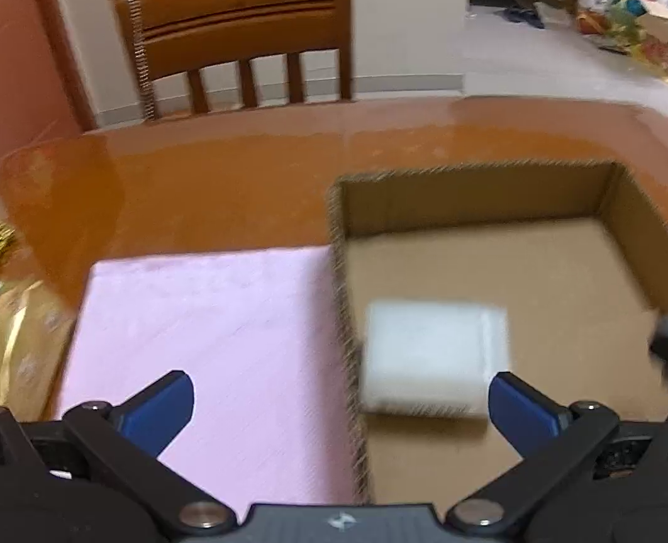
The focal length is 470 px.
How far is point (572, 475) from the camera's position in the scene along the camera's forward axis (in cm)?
6.9

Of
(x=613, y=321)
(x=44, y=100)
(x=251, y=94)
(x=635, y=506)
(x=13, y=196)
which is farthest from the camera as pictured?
(x=44, y=100)

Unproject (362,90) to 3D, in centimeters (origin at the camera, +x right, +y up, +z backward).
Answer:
(13.3, 85.1, -209.7)

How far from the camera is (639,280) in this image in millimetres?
330

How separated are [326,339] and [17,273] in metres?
0.321

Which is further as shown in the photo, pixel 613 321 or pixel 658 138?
pixel 658 138

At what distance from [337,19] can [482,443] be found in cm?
66.3

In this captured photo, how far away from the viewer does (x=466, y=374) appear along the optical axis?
0.245 m

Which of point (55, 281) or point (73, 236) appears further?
point (73, 236)

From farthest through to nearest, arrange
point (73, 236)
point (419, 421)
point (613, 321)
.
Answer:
point (73, 236) → point (613, 321) → point (419, 421)

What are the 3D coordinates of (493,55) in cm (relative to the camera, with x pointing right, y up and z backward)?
(91.2, 124.1, -237.9)

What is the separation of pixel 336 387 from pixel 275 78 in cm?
191.8

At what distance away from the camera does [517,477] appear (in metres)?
0.069

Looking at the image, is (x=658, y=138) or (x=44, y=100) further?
(x=44, y=100)

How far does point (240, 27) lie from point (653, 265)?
661 mm

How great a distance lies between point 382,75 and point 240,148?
1763 millimetres

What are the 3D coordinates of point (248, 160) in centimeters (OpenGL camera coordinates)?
(-9.0, 11.7, -48.2)

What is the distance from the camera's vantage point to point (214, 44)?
2.224ft

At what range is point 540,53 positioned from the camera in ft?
7.969

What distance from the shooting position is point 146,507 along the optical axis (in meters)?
0.062

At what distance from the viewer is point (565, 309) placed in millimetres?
324

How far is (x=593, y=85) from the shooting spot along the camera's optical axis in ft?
7.097

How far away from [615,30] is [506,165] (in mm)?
3364
